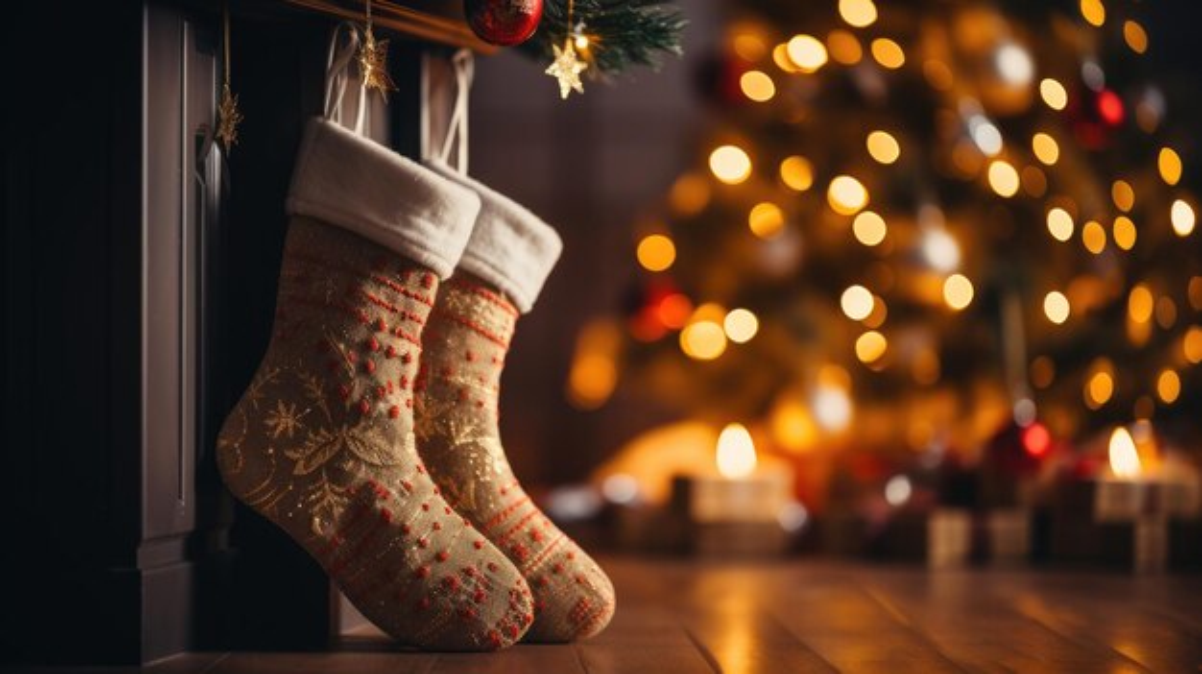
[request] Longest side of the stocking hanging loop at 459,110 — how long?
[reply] approx. 0.11 meters
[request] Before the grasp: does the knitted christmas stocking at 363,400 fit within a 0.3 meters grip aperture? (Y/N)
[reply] Y
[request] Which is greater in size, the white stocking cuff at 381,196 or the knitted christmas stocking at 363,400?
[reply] the knitted christmas stocking
